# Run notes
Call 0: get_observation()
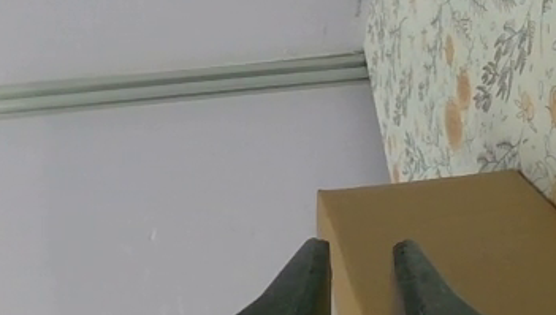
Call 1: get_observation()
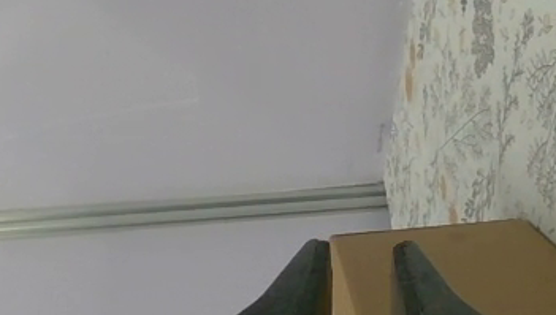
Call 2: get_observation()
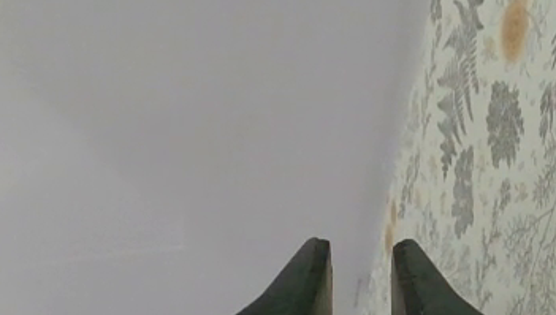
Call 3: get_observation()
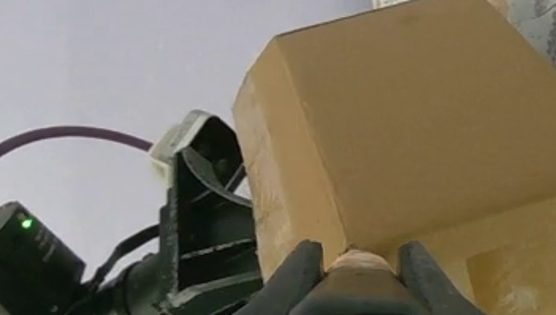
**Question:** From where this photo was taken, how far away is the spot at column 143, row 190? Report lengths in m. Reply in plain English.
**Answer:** The depth is 0.903 meters.

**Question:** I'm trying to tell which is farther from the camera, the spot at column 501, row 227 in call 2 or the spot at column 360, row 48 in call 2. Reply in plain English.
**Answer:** The farther one is the spot at column 360, row 48 in call 2.

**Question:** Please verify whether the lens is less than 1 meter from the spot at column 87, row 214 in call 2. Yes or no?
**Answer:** yes

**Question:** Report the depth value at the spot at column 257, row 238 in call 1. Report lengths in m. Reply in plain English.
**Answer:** It's 1.003 meters away.

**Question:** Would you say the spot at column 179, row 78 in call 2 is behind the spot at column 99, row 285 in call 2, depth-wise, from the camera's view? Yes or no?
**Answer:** no

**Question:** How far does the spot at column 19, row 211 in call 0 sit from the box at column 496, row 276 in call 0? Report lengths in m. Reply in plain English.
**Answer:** Just about 0.684 meters.

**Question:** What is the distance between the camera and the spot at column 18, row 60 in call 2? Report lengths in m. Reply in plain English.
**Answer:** The spot at column 18, row 60 in call 2 sits about 0.676 meters away.

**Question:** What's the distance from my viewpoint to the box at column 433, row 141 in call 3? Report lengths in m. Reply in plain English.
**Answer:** Looks like 0.270 meters.

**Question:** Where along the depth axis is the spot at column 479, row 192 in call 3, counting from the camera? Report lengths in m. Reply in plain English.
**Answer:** I'd say 0.247 meters.

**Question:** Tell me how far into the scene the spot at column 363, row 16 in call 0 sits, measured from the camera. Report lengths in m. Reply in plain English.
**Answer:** Maybe 0.834 meters.

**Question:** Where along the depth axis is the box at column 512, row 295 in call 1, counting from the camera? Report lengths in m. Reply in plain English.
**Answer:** It's 0.307 meters away.

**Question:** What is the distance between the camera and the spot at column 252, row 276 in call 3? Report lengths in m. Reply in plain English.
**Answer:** Approximately 0.325 meters.

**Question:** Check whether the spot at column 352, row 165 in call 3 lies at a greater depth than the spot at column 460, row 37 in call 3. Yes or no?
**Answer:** no

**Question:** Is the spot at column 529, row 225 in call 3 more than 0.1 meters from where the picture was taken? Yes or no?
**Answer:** yes

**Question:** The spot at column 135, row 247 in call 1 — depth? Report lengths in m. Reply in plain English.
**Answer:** Its depth is about 1.002 meters.

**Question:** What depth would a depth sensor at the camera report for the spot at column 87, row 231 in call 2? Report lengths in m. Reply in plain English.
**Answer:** I'd estimate 0.835 meters.

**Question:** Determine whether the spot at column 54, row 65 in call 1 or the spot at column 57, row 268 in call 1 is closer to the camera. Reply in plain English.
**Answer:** The spot at column 54, row 65 in call 1 is nearer.

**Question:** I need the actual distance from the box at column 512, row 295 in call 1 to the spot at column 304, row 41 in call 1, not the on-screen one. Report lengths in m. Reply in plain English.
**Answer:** It comes to 0.507 meters.

